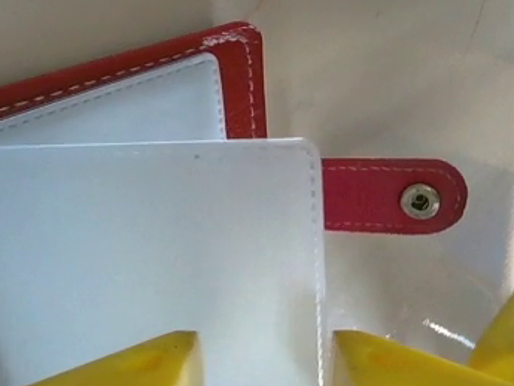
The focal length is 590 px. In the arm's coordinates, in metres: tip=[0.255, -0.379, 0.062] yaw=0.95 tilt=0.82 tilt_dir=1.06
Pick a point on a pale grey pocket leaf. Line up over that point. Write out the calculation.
Pale grey pocket leaf: at (106, 248)
Going straight down, the gripper lands at: (118, 264)
Offset right in the image: about -0.013 m
Offset up in the image: about 0.019 m
Image right, in the arm's axes = (cos(yaw), sin(yaw)) = (cos(0.95), sin(0.95)) = (0.582, 0.813)
Image up, in the arm's axes = (-sin(yaw), cos(yaw)) = (-0.813, 0.582)
Move = offset right * image right + offset up * image up = -0.013 * (0.582, 0.813) + 0.019 * (-0.813, 0.582) = (-0.023, 0.000) m
Target = tip + move = (0.255, -0.379) + (-0.023, 0.000) = (0.232, -0.379) m
Length of the move = sqrt((-0.023)^2 + 0.000^2) = 0.023 m
Already lined up (within 0.02 m)? 0.023 >= 0.02, so no
